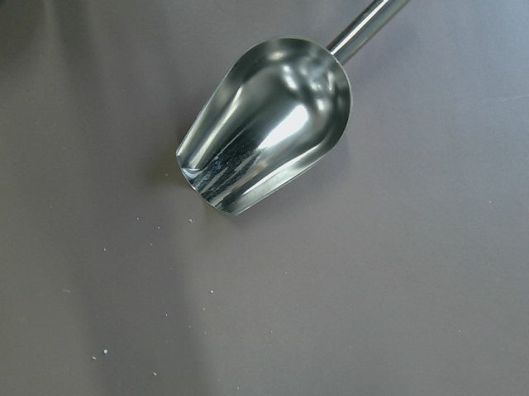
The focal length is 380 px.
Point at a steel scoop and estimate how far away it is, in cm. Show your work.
Pixel: (269, 124)
Opposite edges: (244, 54), (344, 129)
Span in the image = √((344 - 244)² + (129 - 54)²) = 125 px
Actual span ≈ 9.3 cm
Distance = focal length × actual span / span in the image = 380 × 9.3 / 125 = 28.3 cm
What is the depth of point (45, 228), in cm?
31.7
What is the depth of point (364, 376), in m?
0.33
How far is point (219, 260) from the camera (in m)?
0.33
